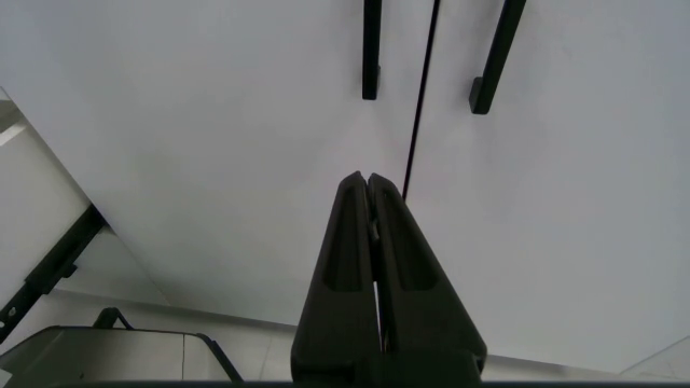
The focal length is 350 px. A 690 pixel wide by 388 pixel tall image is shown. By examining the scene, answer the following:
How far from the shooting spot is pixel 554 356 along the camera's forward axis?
20.45 inches

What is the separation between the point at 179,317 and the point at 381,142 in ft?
2.119

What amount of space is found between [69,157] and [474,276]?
450 millimetres

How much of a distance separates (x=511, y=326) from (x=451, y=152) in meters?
0.325

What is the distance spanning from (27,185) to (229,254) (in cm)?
23.4

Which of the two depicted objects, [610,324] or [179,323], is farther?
[179,323]

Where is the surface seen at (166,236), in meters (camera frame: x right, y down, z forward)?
(-0.229, 0.057, 0.442)

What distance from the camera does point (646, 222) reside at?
0.963ft

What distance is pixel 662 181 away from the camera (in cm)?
26.0

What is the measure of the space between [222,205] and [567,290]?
0.390 meters

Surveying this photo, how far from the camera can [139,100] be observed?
0.913 feet

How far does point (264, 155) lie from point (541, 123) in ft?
0.712

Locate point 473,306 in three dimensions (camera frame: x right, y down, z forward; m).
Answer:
(0.164, 0.147, 0.443)

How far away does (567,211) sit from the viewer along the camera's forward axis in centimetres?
29.8

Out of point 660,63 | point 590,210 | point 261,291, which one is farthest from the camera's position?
point 261,291

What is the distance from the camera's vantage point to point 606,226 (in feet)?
0.997

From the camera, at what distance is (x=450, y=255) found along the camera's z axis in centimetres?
37.1

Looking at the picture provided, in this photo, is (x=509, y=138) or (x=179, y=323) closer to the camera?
(x=509, y=138)

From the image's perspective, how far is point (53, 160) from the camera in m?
0.376

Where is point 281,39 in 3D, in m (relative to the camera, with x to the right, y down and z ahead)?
(-0.041, -0.098, 0.222)

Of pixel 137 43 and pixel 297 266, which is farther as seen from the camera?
pixel 297 266

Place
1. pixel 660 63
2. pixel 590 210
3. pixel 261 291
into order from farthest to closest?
pixel 261 291 > pixel 590 210 > pixel 660 63

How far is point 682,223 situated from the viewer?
288 mm
